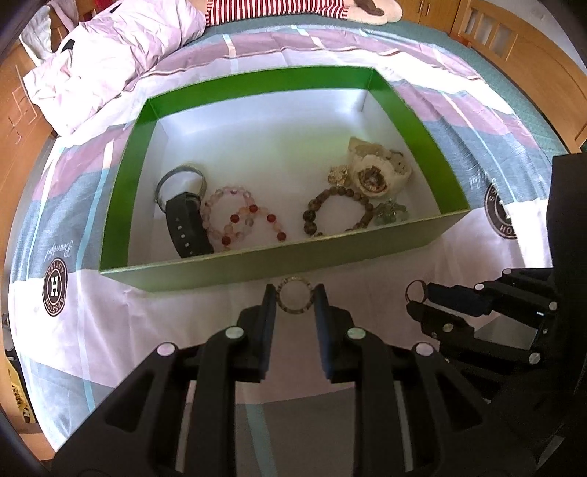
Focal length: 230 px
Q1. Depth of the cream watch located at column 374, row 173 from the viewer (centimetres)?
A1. 18.8 cm.

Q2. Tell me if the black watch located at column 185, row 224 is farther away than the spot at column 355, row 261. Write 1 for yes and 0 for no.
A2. 0

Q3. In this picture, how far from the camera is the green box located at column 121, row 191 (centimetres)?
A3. I'd say 14.7 cm.

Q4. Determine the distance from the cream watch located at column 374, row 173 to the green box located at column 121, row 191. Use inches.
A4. I get 8.7 in.

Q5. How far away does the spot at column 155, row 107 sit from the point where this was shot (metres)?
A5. It's 0.196 m away.

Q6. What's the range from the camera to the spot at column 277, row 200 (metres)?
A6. The depth is 0.209 m.

